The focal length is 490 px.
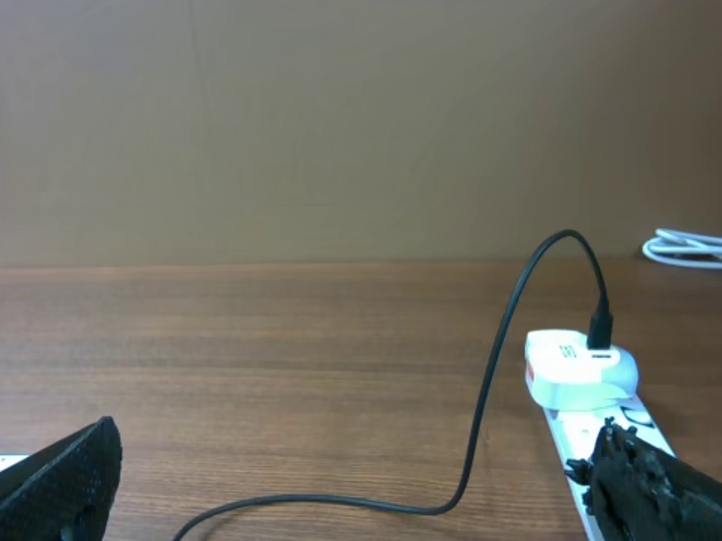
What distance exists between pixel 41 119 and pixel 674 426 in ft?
2.399

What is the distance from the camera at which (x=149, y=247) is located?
0.662 m

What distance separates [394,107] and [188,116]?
246mm

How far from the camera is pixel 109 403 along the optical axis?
0.398m

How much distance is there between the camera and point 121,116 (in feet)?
1.924

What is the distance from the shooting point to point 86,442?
8.3 cm

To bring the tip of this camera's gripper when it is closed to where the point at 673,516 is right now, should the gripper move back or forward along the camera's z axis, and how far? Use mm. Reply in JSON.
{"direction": "back", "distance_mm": 23}

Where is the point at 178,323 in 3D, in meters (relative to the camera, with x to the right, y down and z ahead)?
(-0.193, 0.056, 0.513)

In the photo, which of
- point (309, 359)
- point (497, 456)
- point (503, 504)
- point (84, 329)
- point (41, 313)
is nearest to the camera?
point (503, 504)

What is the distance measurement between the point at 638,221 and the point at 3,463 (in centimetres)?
68.3

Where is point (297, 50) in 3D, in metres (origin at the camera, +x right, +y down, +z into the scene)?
(-0.071, -0.246, 0.542)

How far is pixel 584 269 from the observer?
0.581 metres

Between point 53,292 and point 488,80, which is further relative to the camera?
point 53,292

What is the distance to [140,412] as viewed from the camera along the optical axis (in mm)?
387

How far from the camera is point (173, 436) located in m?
0.361

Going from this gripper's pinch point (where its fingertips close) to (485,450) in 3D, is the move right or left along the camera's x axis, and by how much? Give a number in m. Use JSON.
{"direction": "right", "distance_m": 0.087}

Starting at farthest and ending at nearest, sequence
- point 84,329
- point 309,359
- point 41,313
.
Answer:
1. point 41,313
2. point 84,329
3. point 309,359

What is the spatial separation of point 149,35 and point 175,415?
42.3cm

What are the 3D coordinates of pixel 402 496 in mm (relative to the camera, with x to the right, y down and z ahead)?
(26, 142, 306)

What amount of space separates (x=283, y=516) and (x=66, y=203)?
544 millimetres

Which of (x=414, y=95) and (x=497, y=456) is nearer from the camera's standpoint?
(x=497, y=456)

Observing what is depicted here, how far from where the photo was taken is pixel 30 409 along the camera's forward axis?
395 millimetres

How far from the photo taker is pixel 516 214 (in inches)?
24.07

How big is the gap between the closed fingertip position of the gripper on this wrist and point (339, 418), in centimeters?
28.8

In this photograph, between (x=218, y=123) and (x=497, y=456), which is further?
(x=218, y=123)

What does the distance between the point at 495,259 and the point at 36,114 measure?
60.0 centimetres

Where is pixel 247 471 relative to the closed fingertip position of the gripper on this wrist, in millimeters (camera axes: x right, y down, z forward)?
(-76, 101, 234)
